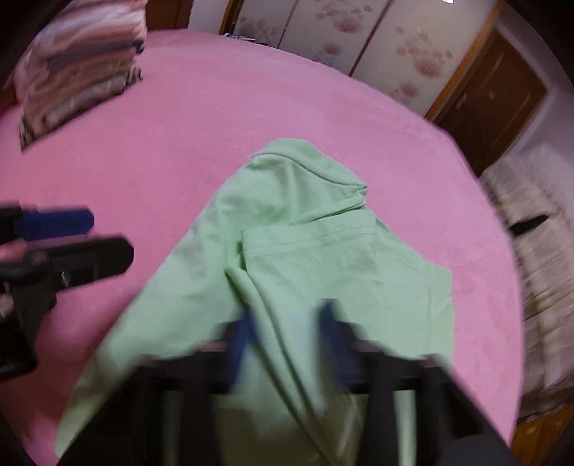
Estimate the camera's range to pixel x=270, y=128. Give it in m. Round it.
I'd say 0.30 metres.

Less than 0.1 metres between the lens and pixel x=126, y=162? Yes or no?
No.

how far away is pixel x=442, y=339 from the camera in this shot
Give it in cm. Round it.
Roughly 16 centimetres.

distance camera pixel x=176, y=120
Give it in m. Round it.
Approximately 0.24 metres.

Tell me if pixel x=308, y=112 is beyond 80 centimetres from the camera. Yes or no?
No.

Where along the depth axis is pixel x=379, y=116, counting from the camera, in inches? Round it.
Maybe 22 inches.

